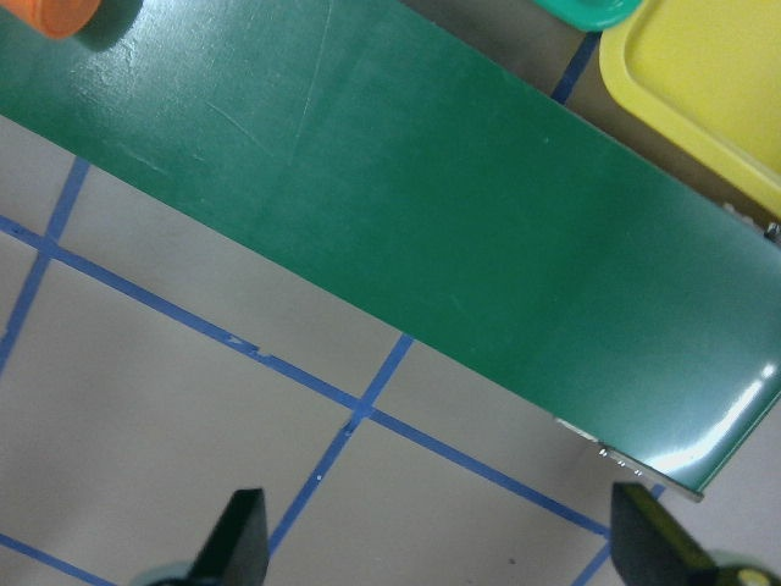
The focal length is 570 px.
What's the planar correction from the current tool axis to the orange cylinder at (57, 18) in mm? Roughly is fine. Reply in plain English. The move is 169mm to the left and 174mm up.
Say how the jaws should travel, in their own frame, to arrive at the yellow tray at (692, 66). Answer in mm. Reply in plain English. Using the gripper's own axes, the move from the fingertips to the yellow tray at (692, 66) is 173mm to the right, 176mm up and 211mm forward.
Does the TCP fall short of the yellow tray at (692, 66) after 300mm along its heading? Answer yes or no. No.
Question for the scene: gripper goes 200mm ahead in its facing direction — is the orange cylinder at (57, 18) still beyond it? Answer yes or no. No.
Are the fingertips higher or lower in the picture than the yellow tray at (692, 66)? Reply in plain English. The fingertips are lower in the picture.
